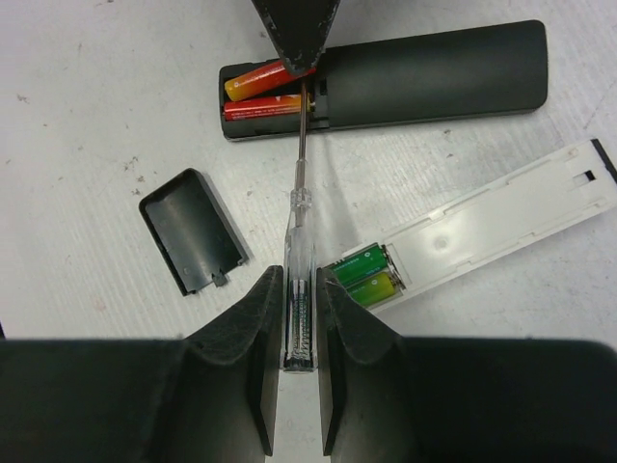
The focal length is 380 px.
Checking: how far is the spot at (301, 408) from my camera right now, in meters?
0.185
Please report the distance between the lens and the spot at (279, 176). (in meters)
0.192
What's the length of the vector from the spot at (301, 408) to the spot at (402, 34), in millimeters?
189
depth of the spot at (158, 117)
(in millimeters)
208
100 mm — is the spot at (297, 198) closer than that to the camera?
No
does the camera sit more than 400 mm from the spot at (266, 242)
No
